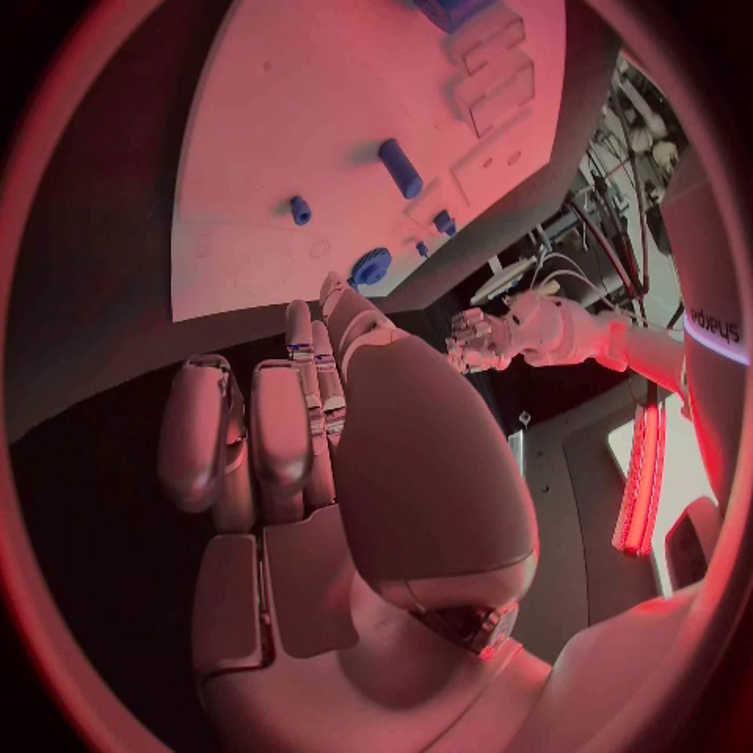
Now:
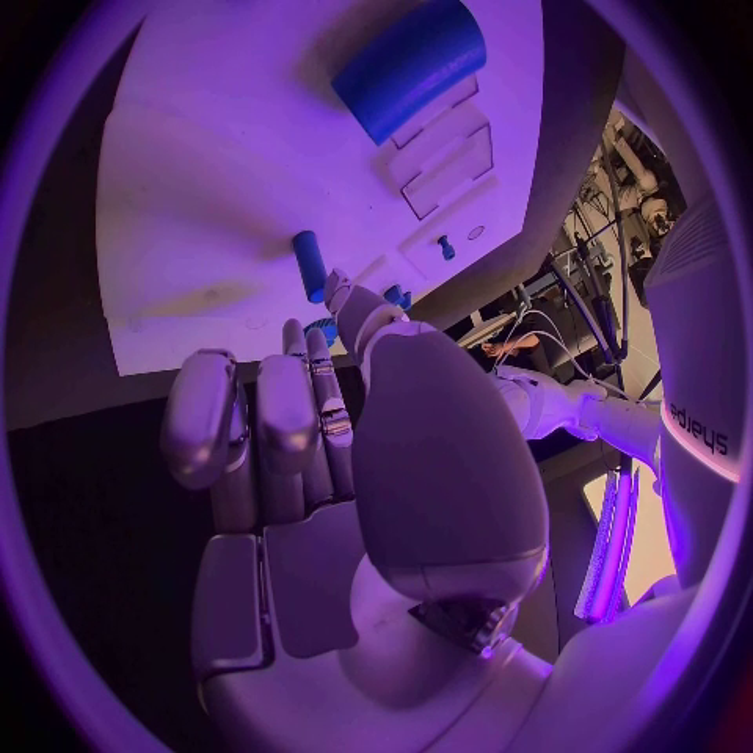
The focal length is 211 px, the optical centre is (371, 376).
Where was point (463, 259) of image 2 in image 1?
[500, 187]
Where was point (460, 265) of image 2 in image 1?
[497, 194]
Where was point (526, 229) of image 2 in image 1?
[552, 161]
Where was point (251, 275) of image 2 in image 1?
[330, 185]
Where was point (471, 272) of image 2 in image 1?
[503, 203]
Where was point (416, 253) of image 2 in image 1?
[465, 176]
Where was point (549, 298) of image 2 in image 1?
[567, 242]
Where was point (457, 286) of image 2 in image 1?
[490, 219]
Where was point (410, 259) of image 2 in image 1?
[460, 182]
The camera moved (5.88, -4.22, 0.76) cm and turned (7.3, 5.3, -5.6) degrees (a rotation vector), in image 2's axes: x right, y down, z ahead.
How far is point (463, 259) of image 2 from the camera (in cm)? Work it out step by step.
Same point in image 1: (500, 187)
Lens distortion: too large to triangulate
Depth by eye ≈ 27.2 cm
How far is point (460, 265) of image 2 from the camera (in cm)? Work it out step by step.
Same point in image 1: (497, 194)
Lens distortion: too large to triangulate
Depth by eye ≈ 28.7 cm
